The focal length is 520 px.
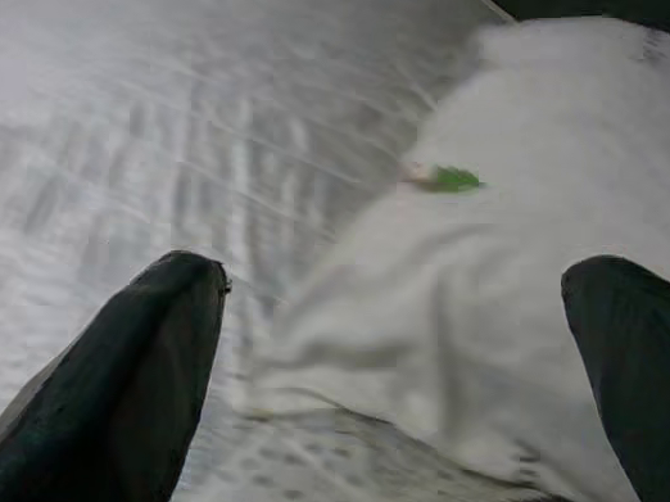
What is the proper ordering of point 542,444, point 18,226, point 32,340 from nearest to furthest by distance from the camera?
point 542,444 → point 32,340 → point 18,226

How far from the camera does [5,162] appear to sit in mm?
588

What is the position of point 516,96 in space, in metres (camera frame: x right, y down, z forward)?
(0.154, -0.130, 0.432)

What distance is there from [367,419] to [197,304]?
303mm

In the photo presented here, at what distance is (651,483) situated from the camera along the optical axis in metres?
0.08

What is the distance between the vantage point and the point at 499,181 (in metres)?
0.36

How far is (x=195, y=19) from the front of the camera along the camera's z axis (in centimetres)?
95.8

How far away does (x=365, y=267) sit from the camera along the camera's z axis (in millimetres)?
355

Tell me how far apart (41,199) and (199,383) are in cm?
53.3

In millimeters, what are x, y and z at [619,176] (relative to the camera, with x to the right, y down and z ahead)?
(191, -50, 341)

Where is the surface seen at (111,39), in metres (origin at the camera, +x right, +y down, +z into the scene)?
(-0.373, -0.353, 0.872)

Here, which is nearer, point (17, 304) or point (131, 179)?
point (17, 304)

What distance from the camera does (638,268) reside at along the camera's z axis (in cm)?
8.7

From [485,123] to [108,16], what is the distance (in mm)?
820

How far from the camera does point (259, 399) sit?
37.2cm

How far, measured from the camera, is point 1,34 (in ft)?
2.84

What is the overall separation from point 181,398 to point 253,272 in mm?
396

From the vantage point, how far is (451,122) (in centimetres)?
45.0

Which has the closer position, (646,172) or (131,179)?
(646,172)

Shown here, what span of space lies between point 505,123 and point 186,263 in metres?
0.37

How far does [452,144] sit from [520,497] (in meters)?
0.26

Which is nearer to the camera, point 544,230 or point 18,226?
point 544,230

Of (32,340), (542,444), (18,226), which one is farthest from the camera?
(18,226)
